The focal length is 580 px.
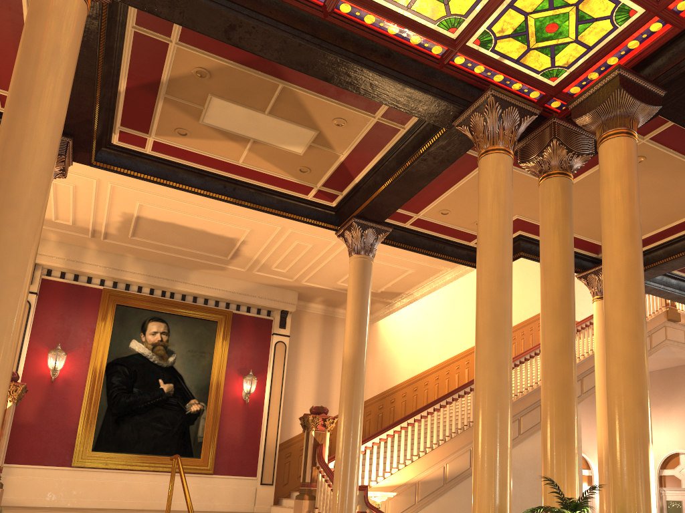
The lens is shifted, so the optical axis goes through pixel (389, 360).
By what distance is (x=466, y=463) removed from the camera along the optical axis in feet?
34.2

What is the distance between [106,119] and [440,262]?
6.12 m

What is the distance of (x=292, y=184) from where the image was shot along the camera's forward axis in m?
8.27

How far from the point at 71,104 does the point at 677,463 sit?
15.5 meters

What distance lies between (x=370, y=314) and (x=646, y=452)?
32.9ft

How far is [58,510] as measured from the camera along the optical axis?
900cm

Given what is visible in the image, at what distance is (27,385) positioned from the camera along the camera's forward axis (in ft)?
34.5

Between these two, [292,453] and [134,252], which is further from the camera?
[292,453]

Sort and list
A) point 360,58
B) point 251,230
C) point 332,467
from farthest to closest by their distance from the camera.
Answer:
point 251,230 → point 332,467 → point 360,58

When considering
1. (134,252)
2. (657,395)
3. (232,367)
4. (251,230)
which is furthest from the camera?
(657,395)

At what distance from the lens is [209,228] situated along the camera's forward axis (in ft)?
32.8

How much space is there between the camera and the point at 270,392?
41.0 ft

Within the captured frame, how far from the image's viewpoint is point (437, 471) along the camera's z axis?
1012cm

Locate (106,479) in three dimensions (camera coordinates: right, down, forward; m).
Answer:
(-5.22, 2.24, 10.84)

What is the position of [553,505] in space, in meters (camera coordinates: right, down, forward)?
(1.57, 1.37, 5.44)

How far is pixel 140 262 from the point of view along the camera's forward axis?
37.6 ft

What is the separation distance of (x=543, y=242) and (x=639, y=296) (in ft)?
4.43

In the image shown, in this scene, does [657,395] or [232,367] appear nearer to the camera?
[232,367]

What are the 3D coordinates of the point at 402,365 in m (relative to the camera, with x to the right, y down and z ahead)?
(0.36, 0.14, 14.63)

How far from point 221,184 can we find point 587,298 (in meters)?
13.3

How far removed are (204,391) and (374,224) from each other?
18.2 ft

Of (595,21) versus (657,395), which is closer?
(595,21)

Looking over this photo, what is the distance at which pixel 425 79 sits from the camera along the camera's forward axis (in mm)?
5822
